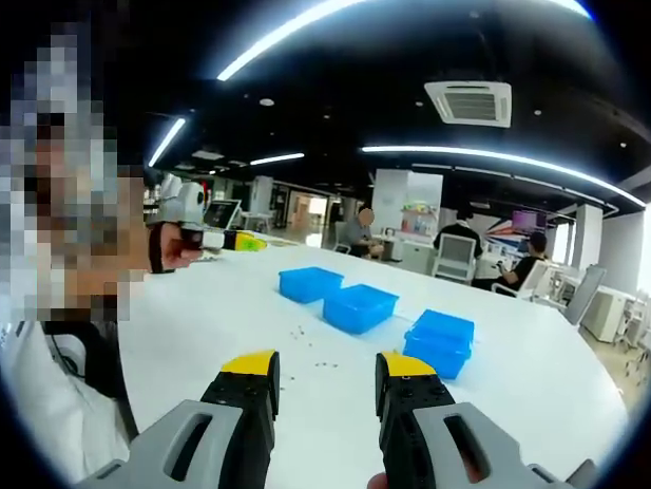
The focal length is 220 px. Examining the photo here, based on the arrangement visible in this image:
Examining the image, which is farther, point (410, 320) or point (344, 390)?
point (410, 320)

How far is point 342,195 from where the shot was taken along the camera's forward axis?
4922 mm

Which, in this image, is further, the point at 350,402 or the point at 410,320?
the point at 410,320

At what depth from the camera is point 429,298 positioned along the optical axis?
0.707 metres

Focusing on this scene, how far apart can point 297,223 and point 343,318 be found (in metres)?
4.689

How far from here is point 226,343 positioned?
0.325 m

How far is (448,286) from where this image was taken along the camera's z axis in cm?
89.8

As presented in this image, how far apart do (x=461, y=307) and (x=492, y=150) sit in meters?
3.559

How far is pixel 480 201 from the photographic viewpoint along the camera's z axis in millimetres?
4429

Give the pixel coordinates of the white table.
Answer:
(533, 384)

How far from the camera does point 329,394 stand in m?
0.251

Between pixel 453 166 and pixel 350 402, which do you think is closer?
pixel 350 402

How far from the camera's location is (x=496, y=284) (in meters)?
1.662

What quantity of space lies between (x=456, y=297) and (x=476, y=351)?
0.426m

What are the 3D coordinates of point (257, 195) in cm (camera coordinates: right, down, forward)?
(-155.6, -112.4, 492.5)

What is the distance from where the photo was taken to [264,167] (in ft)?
16.318

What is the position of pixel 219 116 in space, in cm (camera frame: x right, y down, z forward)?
(-188.6, -229.7, 321.2)

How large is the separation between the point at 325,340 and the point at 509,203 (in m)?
5.812
